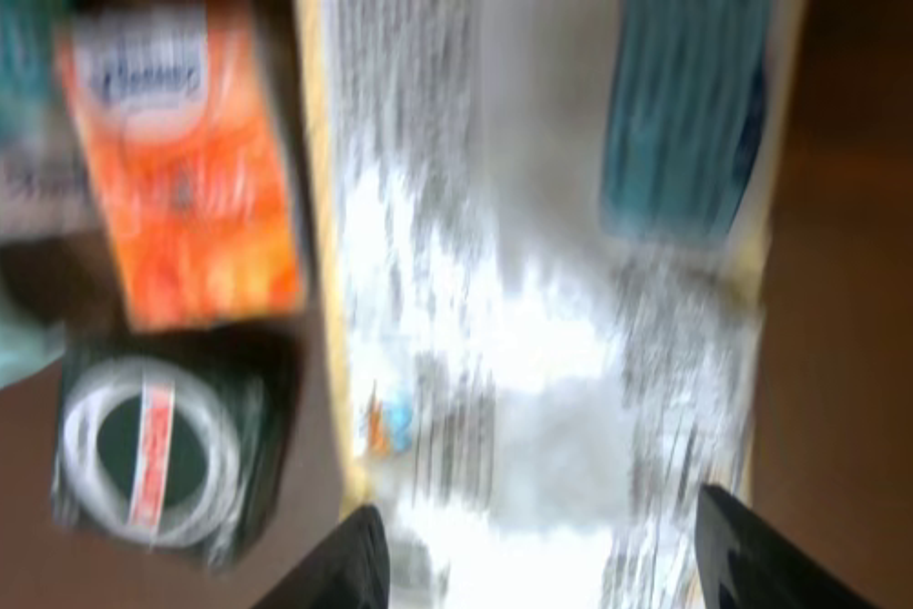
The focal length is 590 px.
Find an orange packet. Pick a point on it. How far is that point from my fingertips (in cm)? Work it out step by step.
Where the fingertips would meet: at (521, 543), depth: about 9.5 cm
Orange packet: at (170, 106), depth: about 14.7 cm
Forward = object depth - fingertip depth = 14.7 - 9.5 = 5.2 cm
Right of the fingertips: about -8.8 cm
Down from the fingertips: about -9.0 cm
Distance = sqrt(forward^2 + right^2 + down^2) = sqrt(5.2^2 + (-8.8)^2 + (-9.0)^2) = 13.6 cm
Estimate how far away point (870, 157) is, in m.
0.17
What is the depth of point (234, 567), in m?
0.22
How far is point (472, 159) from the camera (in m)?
0.13
